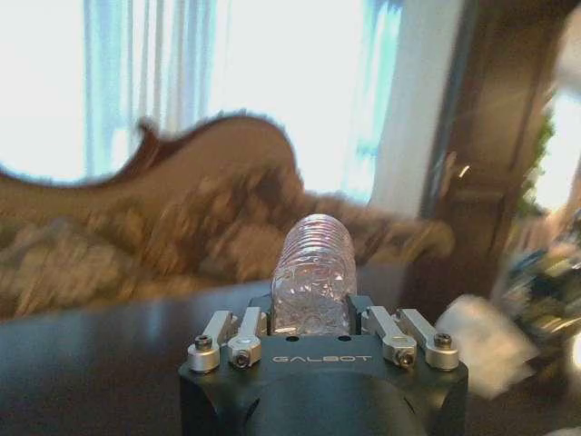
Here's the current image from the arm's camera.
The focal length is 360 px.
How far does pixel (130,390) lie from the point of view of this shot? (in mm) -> around 278 mm
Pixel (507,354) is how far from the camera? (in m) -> around 0.332 m
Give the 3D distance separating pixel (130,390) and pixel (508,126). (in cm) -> around 254.9 cm
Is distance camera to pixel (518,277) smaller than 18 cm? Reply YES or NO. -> NO
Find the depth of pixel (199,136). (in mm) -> around 1600 mm
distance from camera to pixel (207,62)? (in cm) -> around 216.6 cm
